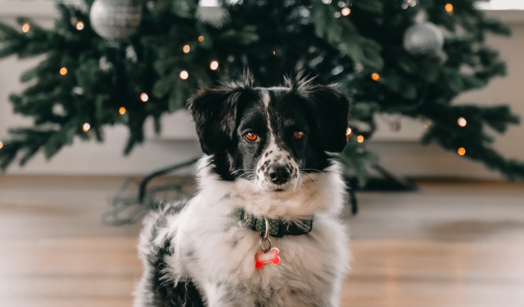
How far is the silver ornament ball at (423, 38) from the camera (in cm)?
291.4
